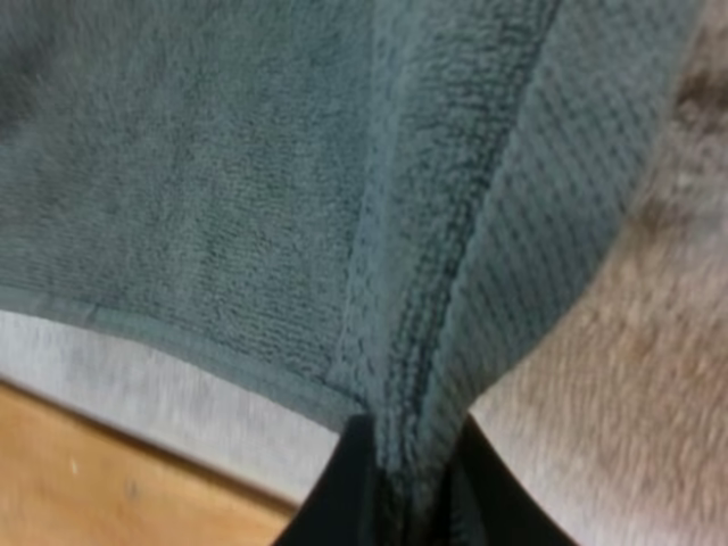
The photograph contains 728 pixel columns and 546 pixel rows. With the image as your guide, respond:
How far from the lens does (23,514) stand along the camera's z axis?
0.334 metres

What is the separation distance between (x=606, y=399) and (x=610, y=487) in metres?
0.023

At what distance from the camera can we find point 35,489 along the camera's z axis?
324mm

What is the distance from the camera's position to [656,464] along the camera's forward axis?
172 millimetres

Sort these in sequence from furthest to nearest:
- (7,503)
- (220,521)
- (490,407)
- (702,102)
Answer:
(7,503)
(220,521)
(490,407)
(702,102)

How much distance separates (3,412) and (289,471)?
16.7 cm

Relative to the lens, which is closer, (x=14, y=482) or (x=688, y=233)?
(x=688, y=233)

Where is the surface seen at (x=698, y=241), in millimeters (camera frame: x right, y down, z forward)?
(74, -10, 158)

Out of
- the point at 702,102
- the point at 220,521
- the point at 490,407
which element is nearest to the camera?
the point at 702,102

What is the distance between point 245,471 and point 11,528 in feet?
0.554

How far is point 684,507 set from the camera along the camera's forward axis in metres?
0.171

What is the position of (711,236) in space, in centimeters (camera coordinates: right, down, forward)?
(7.6, -1.1, 15.7)

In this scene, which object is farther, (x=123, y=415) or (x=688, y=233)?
(x=123, y=415)

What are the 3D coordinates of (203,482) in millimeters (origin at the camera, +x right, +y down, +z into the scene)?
(-64, 75, 263)

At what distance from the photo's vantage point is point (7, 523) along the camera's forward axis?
34.3 centimetres

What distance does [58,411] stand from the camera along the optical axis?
0.995 feet

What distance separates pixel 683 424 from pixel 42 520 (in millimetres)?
288

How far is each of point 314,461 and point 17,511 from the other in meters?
0.192

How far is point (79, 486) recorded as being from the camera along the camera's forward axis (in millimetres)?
306

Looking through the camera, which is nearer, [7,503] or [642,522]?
[642,522]

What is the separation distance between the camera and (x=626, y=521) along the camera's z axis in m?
0.178

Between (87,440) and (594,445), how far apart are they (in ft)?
0.704

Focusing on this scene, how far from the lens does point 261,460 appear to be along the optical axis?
0.800 feet
